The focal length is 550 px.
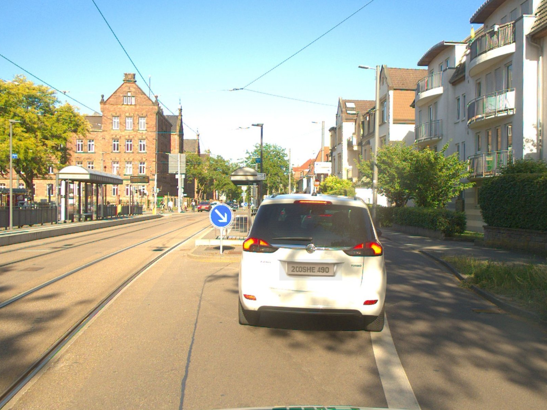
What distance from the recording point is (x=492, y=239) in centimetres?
1866

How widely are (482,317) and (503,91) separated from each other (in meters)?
21.7

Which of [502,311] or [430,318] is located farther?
[502,311]

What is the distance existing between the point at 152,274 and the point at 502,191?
38.1 feet

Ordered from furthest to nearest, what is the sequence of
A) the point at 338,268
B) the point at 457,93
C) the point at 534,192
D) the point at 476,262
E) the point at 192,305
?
the point at 457,93 > the point at 534,192 > the point at 476,262 > the point at 192,305 > the point at 338,268

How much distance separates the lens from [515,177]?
17.0m

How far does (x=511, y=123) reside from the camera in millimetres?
25961

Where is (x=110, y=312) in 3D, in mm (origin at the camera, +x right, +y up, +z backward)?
(-2267, -1428, -7750)

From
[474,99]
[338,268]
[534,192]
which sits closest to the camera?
[338,268]

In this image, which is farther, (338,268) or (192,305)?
(192,305)

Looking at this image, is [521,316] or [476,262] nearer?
[521,316]

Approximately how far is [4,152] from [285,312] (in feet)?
164

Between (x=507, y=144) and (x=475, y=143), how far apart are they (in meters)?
3.61

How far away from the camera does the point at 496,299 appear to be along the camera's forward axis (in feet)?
30.5

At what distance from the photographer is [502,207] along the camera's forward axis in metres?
17.7

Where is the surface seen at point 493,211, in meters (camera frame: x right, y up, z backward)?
(7.40, -0.22, -18.43)

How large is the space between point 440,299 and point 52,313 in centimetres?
615

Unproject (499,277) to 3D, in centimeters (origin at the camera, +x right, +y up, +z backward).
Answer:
(421, -128, -1016)

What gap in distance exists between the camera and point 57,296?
9.09m

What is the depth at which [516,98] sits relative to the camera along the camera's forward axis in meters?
25.4

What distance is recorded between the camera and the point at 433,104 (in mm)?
36908

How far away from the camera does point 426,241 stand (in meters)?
22.9

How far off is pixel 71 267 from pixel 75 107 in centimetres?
4702
